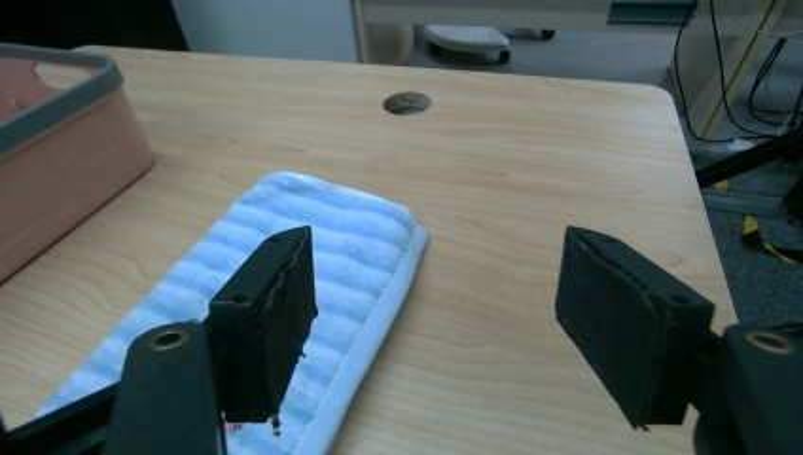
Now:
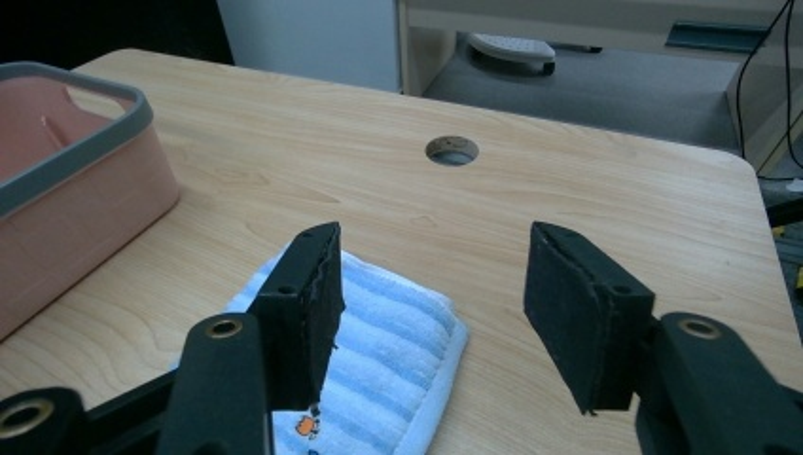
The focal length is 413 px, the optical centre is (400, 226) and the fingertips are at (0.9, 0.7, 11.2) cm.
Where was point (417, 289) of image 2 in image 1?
[379, 200]
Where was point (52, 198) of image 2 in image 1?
[33, 149]
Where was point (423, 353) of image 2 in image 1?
[387, 246]
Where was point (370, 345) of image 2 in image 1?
[340, 246]
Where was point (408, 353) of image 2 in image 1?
[373, 248]
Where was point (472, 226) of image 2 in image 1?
[428, 159]
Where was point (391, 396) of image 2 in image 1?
[361, 281]
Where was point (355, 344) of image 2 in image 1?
[326, 247]
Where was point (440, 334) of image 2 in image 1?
[401, 232]
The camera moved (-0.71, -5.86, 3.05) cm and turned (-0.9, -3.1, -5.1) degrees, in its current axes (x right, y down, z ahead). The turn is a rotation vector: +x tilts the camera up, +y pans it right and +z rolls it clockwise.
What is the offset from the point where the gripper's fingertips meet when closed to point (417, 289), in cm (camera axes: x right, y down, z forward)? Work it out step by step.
Same point in image 1: (379, 200)
Lens distortion: small
With the camera's turn undone = (379, 200) rotated by (0.9, 3.1, 5.1) degrees = (404, 193)
Shift in y = 193 - 289 = -96 px
Pixels from centre = 193 - 226 = -33 px
Depth = (focal length · move down - pixels from centre · move ahead) / shift = (413 · (-5.86) - (-33) · 3.05) / (-96) = (-2420.18 - (-100.65)) / (-96) = -2319.53 / (-96) = 24.2 cm
Right of the camera = (x - centre x) · depth / focal length = (417 - 400) · 24.2 / 413 = 1.0 cm
Down from the camera = (y - centre y) · depth / focal length = (289 - 226) · 24.2 / 413 = 3.7 cm
Offset = (right, down, depth) - fingertips = (1.0, 3.7, 24.2) - (0.9, 0.7, 11.2) = (0.1, 3.0, 13.0) cm
Between the fingers? no
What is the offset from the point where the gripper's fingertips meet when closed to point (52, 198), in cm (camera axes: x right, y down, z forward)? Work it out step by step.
Same point in image 1: (33, 149)
Lens distortion: small
With the camera's turn undone = (33, 149) rotated by (0.9, 3.1, 5.1) degrees = (78, 116)
Shift in y = 116 - 198 = -82 px
Pixels from centre = 116 - 226 = -110 px
Depth = (focal length · move down - pixels from centre · move ahead) / shift = (413 · (-5.86) - (-110) · 3.05) / (-82) = (-2420.18 - (-335.5)) / (-82) = -2084.68 / (-82) = 25.4 cm
Right of the camera ≈ -21.7 cm
Down from the camera ≈ -1.8 cm
Offset = (right, down, depth) - fingertips = (-21.7, -1.8, 25.4) - (0.9, 0.7, 11.2) = (-22.6, -2.5, 14.2) cm
Between the fingers? no
